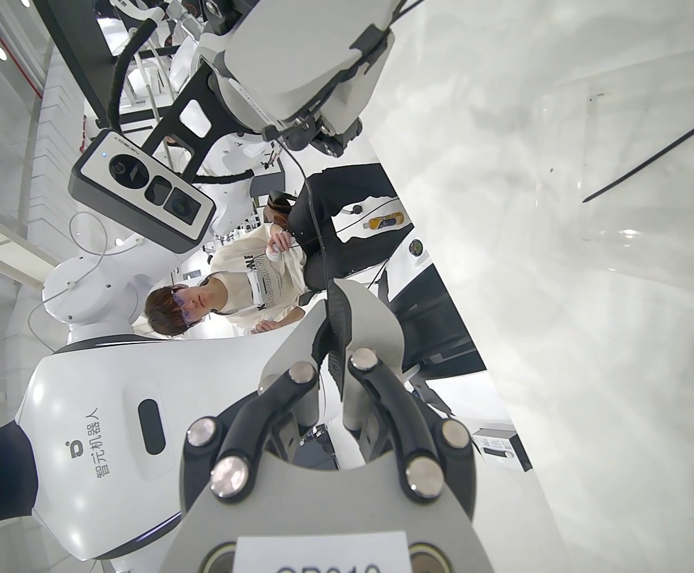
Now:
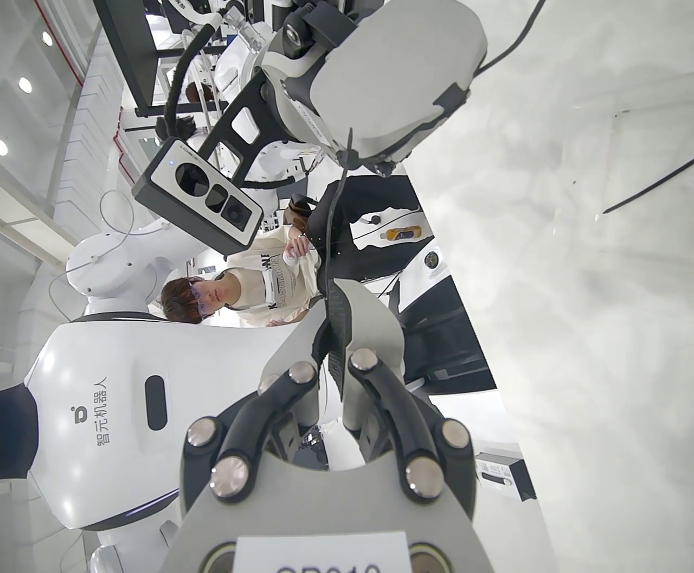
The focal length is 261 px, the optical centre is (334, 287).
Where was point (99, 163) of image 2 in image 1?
[67, 176]
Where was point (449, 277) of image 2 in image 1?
[432, 265]
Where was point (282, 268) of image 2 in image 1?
[267, 268]
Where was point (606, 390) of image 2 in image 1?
[594, 376]
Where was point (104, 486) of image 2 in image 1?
[110, 515]
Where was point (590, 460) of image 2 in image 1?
[583, 442]
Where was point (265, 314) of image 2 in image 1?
[255, 316]
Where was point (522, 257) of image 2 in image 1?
[504, 248]
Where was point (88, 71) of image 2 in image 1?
[46, 82]
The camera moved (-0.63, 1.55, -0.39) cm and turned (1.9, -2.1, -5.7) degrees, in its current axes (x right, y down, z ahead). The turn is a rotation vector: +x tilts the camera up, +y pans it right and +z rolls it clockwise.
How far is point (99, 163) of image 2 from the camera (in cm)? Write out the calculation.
Same point in image 1: (67, 176)
Lens distortion: too large to triangulate
Depth ≈ 362.8 cm
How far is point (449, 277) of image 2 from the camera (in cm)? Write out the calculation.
Same point in image 1: (432, 265)
Lens distortion: small
With the camera's turn undone = (432, 265) rotated by (-1.9, 2.1, 5.7) degrees = (444, 284)
Shift in y = 284 − 277 = 7 px, too small to triangulate
Depth ≈ 69.9 cm
